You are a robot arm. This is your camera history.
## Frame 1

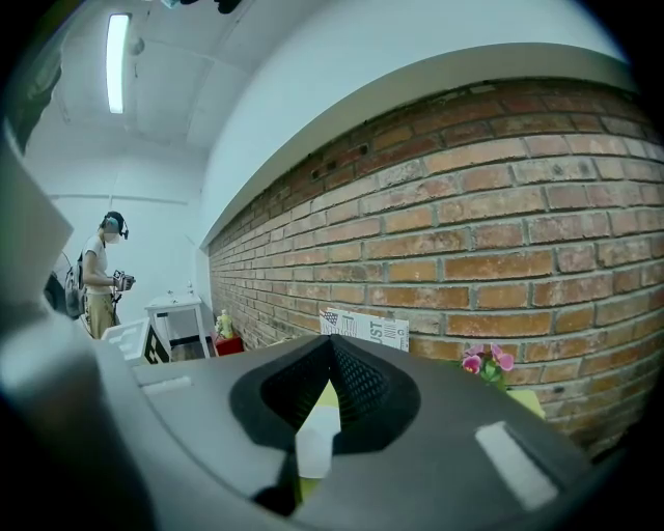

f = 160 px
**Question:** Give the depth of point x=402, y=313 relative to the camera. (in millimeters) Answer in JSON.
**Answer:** {"answer_mm": 337}

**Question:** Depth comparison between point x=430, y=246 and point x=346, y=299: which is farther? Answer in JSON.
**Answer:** {"answer": "point x=346, y=299"}

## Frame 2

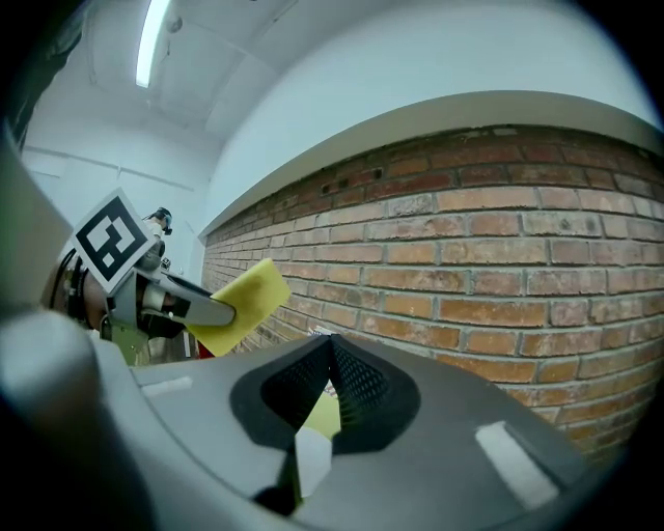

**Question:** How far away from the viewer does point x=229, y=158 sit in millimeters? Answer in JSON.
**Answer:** {"answer_mm": 1213}

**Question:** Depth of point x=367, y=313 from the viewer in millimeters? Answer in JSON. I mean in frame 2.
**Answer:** {"answer_mm": 374}

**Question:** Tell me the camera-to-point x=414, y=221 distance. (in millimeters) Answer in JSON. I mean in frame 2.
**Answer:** {"answer_mm": 333}

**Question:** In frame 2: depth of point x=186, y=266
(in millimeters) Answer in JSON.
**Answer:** {"answer_mm": 1796}

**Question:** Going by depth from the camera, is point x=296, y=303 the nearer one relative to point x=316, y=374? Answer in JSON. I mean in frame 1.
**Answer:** {"answer": false}

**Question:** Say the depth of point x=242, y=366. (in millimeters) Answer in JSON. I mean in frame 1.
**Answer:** {"answer_mm": 62}

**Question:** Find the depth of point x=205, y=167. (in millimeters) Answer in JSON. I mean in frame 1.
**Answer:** {"answer_mm": 1961}

